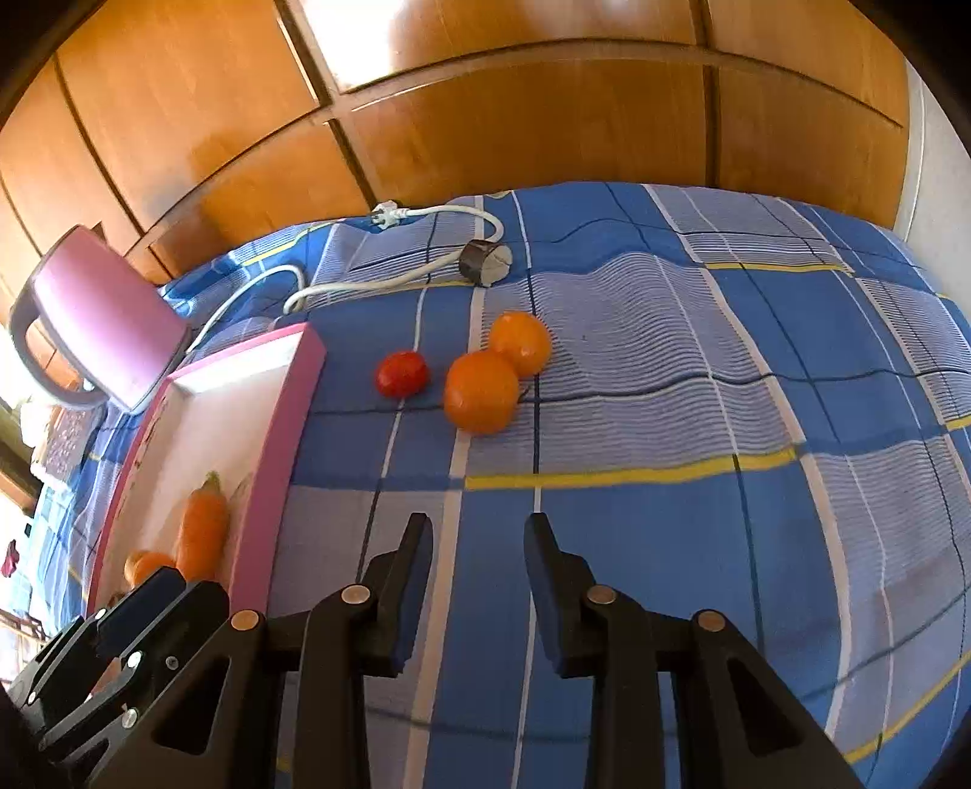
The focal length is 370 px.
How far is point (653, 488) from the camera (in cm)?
14.4
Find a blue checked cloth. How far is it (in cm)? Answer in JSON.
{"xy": [743, 423], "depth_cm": 14.5}
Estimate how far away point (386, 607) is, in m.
0.073
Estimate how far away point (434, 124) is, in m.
0.284
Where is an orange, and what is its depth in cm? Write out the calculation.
Location: (480, 382)
Opposite edges: (481, 350), (481, 433)
Size in pixels = 433 − 350 = 83 px
Real size ≈ 3.9 cm
Depth = focal length × real size ÷ size in pixels = 370 × 3.9 ÷ 83 = 17.4 cm
